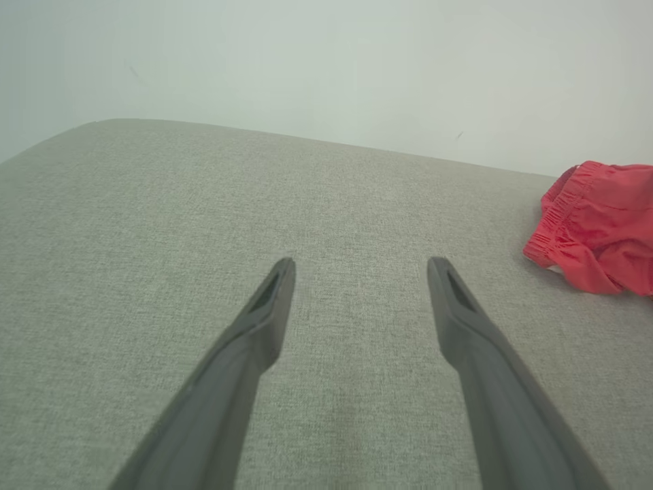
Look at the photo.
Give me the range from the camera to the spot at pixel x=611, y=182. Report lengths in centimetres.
23.5

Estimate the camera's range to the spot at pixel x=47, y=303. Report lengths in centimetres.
20.0

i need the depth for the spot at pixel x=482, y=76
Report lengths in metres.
0.562

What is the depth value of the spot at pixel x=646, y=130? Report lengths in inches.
23.1

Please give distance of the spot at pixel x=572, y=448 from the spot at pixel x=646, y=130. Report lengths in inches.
33.3

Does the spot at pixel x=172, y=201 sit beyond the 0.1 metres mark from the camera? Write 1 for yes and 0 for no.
1

